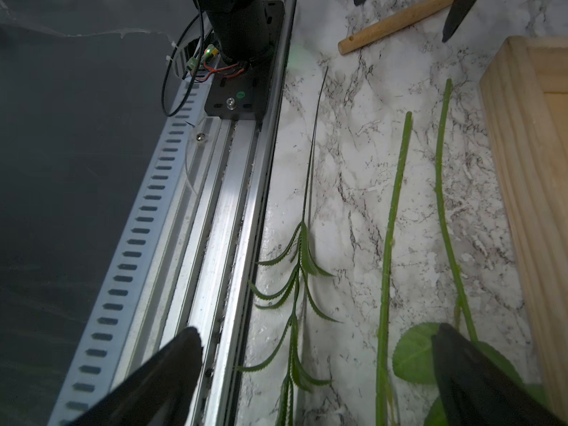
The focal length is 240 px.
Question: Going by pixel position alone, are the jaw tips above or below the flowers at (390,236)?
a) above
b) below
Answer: b

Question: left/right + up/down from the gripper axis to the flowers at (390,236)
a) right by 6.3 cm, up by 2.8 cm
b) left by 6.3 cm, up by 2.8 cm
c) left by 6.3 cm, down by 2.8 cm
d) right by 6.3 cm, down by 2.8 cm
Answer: d

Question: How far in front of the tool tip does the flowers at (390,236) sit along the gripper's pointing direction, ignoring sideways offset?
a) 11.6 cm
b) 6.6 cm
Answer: a

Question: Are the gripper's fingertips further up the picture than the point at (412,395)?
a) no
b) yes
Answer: b

